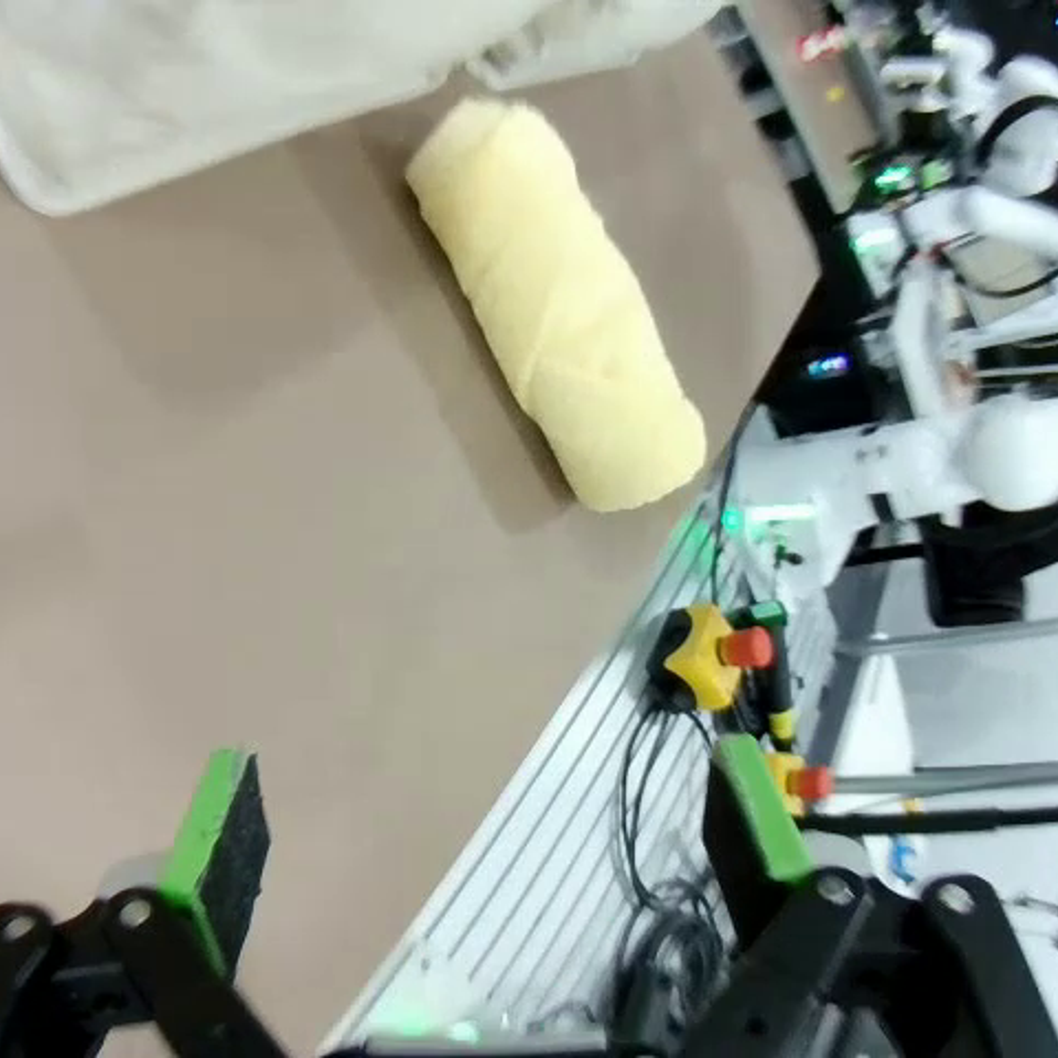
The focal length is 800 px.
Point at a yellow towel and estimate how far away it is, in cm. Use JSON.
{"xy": [554, 296], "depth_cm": 37.4}
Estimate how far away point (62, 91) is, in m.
0.210
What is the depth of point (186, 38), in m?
0.188
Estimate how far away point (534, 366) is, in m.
0.391
